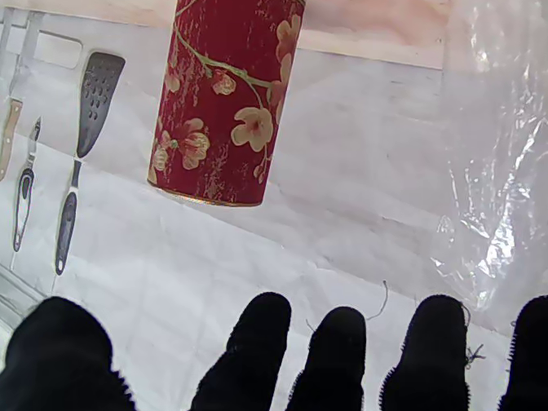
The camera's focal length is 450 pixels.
Tell me the distance from the viewpoint to the spot at pixel (369, 25). Measure in mm. A rough figure will do. 395 mm
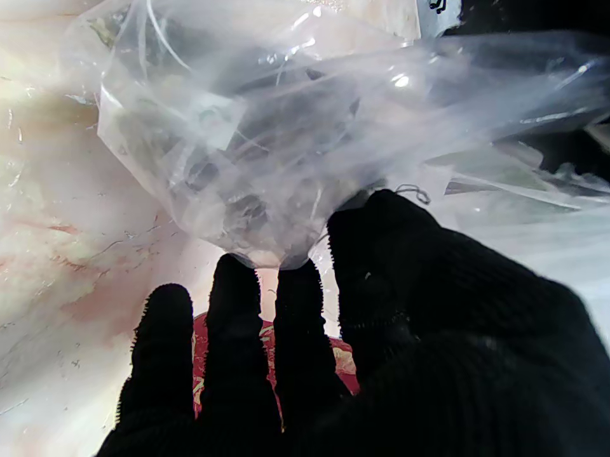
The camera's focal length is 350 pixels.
Tell me the distance from the viewpoint to the spot at pixel (9, 375). Measure in mm. A rough figure will do. 182 mm
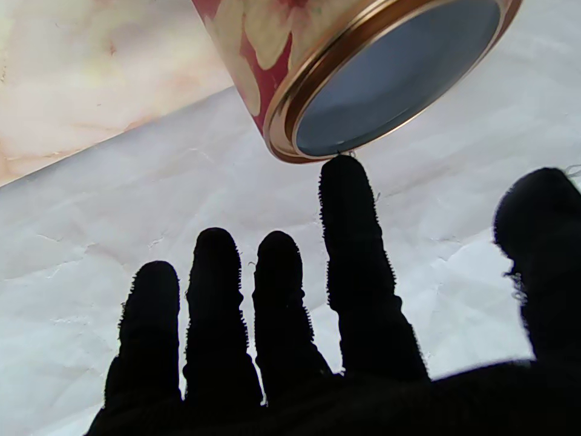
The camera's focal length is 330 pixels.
Tell me the distance from the viewpoint to the spot at pixel (128, 153). Measure in mm. A rough figure will do. 309 mm
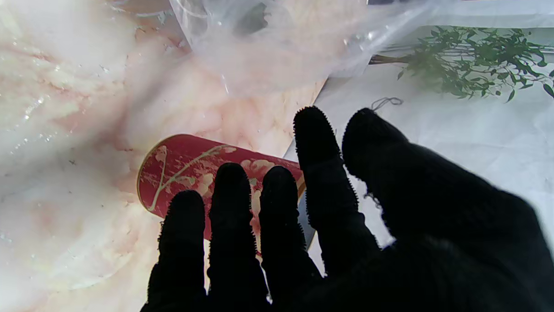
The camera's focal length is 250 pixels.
Tell me the distance from the viewpoint to the spot at pixel (134, 270). Measure in mm. A rough figure will do. 292 mm
